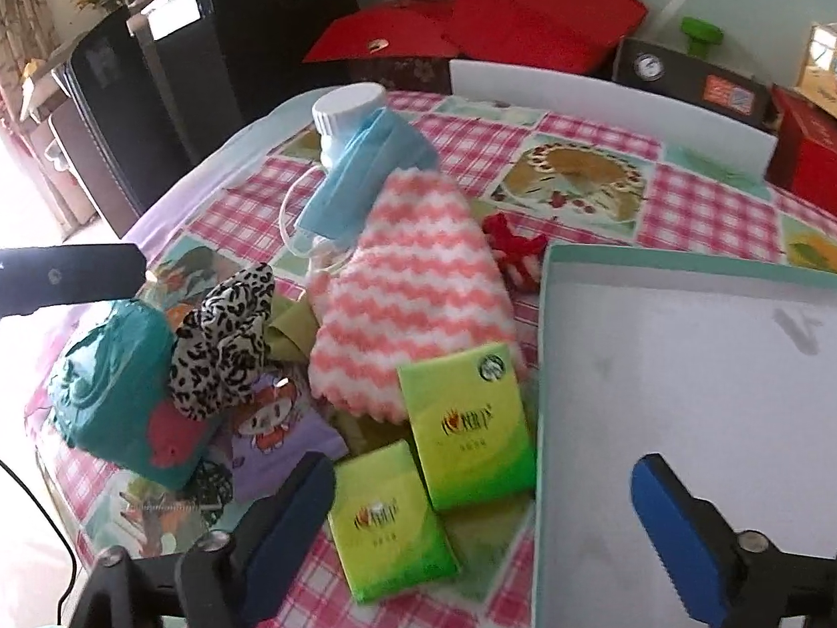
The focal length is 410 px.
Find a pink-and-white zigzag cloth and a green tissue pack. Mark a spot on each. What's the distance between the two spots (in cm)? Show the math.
Pink-and-white zigzag cloth: at (418, 290), depth ≈ 21.2 cm
Green tissue pack: at (463, 399), depth ≈ 16.6 cm
Difference across the image ≈ 5.6 cm
Depth difference = 21.2 - 16.6 = 4.6 cm
Total distance = sqrt(difference across the image^2 + depth difference^2) = sqrt(5.6^2 + 4.6^2) = 7.2 cm
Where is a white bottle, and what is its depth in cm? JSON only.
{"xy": [340, 112], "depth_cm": 21.6}
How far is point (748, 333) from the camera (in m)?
0.223
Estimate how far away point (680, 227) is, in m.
0.284
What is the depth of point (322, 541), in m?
0.174
